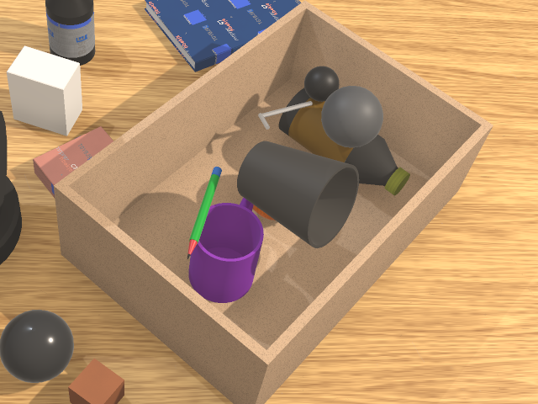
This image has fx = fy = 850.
Q1. Estimate the real-world distance between the bottle at [319, 143] and the cube at [97, 385].
A1. 36.9 cm

Q2. quick q: the box at [45, 90] under 40 cm from the cam?
A2. No

Q3. Which has the larger distance to the camera, the ball at [36, 346] or the bottle at [319, 143]?
A3. The bottle

Q4. Quick one: how much further out is pixel [519, 142] than pixel [207, 358]?
A4. 27.6 cm

Q5. Estimate how far from the lens pixel [486, 101] is.
A5. 110.0 cm

Q6. What depth does the camera see the cube at [97, 385] at?
A6. 76.8 cm

Q7. Camera distance of pixel [62, 154]?
A7. 92.4 cm

Q8. distance the ball at [36, 346] and the box at [45, 90]
A8. 30.0 cm

